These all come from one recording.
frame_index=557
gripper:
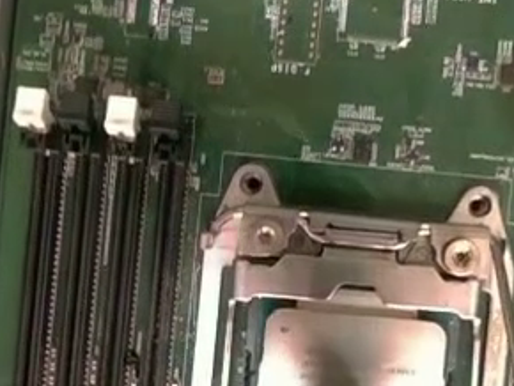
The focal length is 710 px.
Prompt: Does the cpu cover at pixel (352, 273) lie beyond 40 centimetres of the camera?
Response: No

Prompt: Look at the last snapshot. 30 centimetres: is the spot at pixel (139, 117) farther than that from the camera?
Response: No

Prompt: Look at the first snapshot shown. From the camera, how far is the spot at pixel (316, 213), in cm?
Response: About 16.7 centimetres

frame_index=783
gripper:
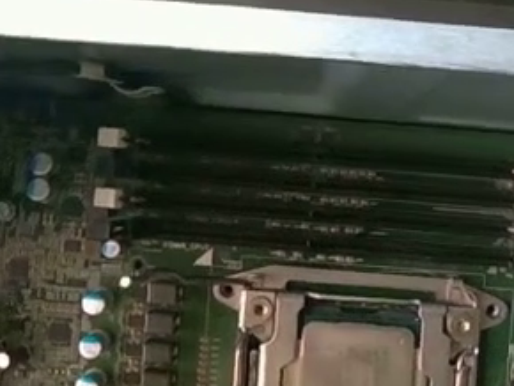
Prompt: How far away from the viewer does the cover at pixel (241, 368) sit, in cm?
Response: About 24.4 centimetres

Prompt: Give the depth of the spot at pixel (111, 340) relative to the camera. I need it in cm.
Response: About 25.3 centimetres

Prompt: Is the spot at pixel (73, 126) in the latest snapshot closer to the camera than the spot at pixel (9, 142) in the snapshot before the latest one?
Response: No

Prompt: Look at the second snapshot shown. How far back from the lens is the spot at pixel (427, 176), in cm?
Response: About 24.3 centimetres

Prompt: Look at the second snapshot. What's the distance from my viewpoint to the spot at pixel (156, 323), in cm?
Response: About 24.5 centimetres

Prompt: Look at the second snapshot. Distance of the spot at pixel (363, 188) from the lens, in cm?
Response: About 24.5 centimetres

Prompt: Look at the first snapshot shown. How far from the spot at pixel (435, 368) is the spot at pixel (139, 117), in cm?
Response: About 9.0 centimetres

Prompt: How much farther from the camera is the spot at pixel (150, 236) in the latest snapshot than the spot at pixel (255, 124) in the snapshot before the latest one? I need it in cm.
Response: 7.8 centimetres

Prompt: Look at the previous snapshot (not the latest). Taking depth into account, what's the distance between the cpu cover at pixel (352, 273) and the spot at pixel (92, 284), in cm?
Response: About 6.3 centimetres

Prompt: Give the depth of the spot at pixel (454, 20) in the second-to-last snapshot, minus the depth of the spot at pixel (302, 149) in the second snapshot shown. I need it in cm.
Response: -7.8 centimetres

